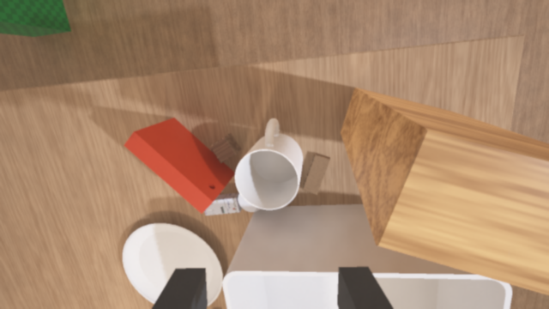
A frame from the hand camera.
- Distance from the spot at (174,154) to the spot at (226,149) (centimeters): 6.8 cm
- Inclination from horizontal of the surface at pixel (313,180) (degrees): 0 degrees
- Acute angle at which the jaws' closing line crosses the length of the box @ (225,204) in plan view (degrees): 11 degrees
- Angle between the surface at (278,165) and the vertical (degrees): 90 degrees
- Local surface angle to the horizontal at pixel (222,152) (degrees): 0 degrees
